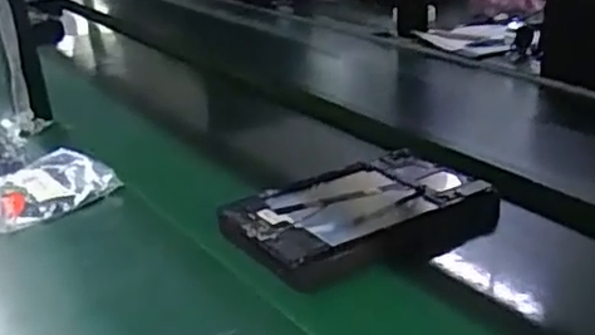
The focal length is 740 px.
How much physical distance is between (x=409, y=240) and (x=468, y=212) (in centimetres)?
8.0

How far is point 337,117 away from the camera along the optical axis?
1019 millimetres

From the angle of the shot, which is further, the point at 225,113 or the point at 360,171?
the point at 225,113

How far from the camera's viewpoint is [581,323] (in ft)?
1.97

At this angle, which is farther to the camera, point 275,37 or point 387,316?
point 275,37

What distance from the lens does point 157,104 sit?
1572 mm

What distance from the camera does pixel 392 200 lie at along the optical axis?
734 millimetres

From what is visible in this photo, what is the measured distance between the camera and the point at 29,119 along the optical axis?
1.01 metres

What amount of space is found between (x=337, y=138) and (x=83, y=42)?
0.85 metres

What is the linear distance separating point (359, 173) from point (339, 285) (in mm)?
182

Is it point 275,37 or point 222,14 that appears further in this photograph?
point 222,14

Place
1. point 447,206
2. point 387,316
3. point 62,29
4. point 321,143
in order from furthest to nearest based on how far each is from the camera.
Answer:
point 62,29
point 321,143
point 447,206
point 387,316

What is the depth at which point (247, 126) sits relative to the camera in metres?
1.51

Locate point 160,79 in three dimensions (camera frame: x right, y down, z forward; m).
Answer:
(-0.276, -0.176, 1.556)

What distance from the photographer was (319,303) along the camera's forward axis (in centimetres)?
61.5

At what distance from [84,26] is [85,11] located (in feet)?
0.12

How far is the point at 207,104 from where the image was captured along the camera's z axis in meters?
1.53

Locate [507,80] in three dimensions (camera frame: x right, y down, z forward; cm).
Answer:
(33.6, -13.8, 117.9)

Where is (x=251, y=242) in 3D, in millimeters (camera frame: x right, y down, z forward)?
(-41, 68, 670)

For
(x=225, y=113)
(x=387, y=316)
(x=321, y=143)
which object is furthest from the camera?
(x=225, y=113)

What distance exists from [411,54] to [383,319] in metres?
0.80

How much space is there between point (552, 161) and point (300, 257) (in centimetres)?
41.5

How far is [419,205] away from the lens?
70.3cm
